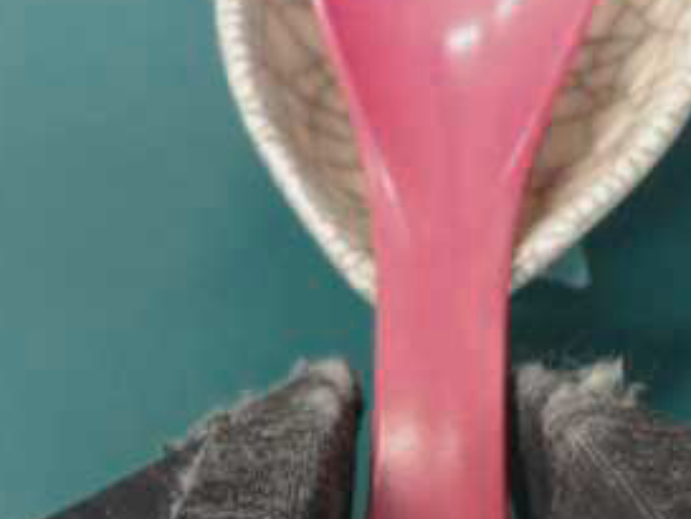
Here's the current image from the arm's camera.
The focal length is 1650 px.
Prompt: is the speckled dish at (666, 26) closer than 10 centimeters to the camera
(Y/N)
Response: N

